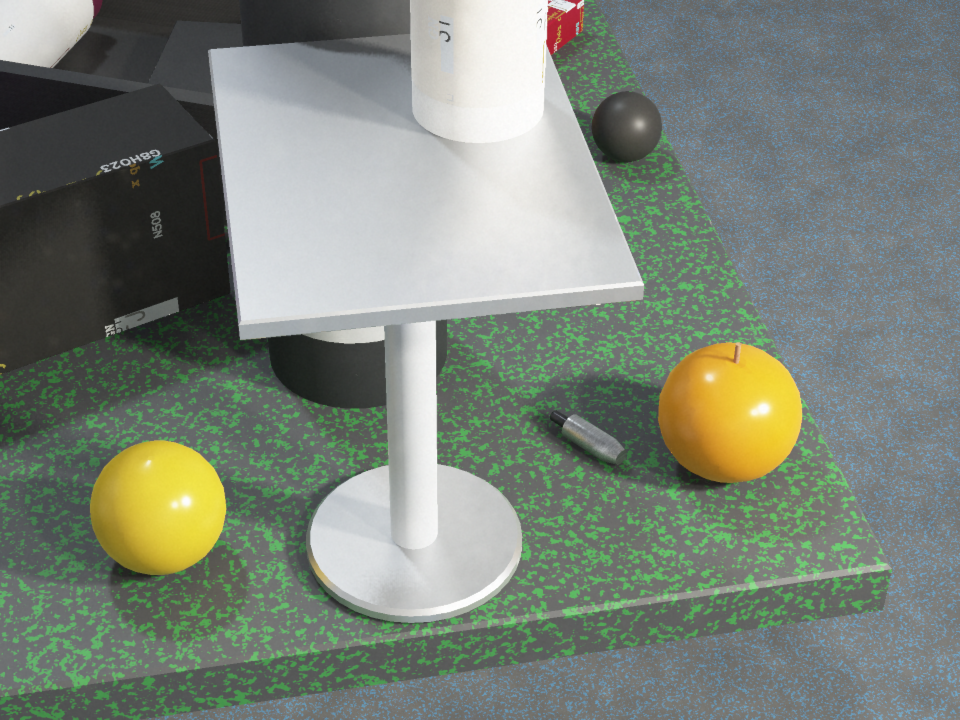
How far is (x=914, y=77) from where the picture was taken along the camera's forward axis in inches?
96.35

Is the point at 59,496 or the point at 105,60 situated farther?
the point at 105,60

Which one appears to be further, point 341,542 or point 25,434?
point 25,434

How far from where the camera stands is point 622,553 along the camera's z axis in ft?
2.548

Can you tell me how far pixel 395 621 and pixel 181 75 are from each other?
0.413m

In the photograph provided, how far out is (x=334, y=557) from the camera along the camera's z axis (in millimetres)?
762

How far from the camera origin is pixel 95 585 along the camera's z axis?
2.491 ft

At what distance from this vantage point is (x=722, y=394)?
776 millimetres

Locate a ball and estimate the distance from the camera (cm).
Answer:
[626, 126], 99.0 cm

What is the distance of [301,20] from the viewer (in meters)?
0.721

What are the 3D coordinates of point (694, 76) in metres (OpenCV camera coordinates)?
(0.294, -0.389, 2.444)

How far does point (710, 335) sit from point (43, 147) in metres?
0.339

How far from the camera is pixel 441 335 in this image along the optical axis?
859mm

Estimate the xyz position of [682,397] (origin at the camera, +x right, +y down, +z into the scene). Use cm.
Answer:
(8.9, 1.7, 78.4)

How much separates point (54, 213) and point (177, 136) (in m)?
0.072

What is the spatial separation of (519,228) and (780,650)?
110.5 centimetres

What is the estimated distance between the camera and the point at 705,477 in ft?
2.615

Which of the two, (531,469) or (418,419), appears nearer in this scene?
(418,419)
